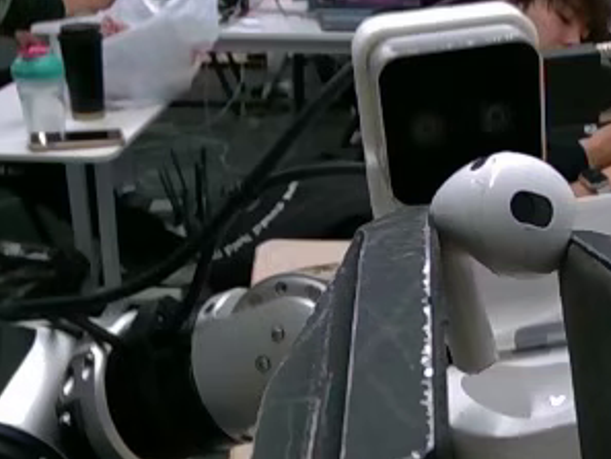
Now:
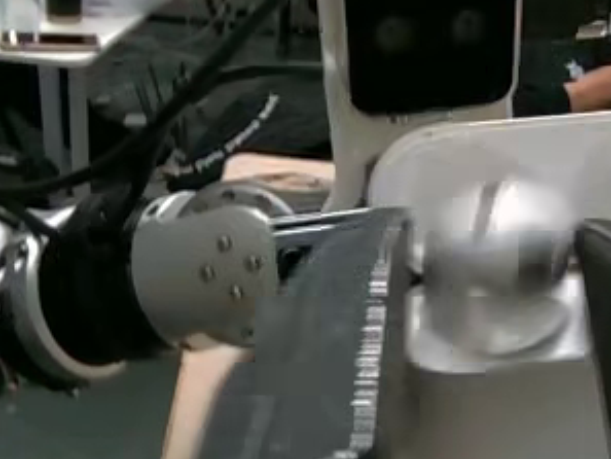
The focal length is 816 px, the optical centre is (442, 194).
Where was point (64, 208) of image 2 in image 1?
[124, 315]
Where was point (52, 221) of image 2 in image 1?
[113, 328]
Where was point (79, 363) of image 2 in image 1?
out of view
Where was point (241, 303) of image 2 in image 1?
hidden
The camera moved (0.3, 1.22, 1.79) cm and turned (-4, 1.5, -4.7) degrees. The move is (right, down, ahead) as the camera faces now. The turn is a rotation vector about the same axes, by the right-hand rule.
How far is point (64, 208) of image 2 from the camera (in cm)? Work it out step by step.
Same point in image 1: (124, 315)
Lens distortion: small
Corrected for the turn = (124, 315) rotated by (4, -1.5, 4.7) degrees = (95, 231)
Shift in x = 95 - 64 = 31 px
Pixels from centre = 95 - 442 = -347 px
Depth = (focal length * move right - pixels from centre * move ahead) / shift = (816 * 0.3 - (-347) * 1.79) / 31 = (244.8 - (-621.13)) / 31 = 865.93 / 31 = 27.9 cm
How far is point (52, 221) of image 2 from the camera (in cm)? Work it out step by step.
Same point in image 1: (113, 328)
Lens distortion: small
Corrected for the turn = (113, 328) rotated by (4, -1.5, 4.7) degrees = (83, 243)
Shift in x = 83 - 52 = 31 px
Pixels from centre = 83 - 442 = -359 px
Depth = (focal length * move right - pixels from centre * move ahead) / shift = (816 * 0.3 - (-359) * 1.79) / 31 = (244.8 - (-642.61)) / 31 = 887.41 / 31 = 28.6 cm
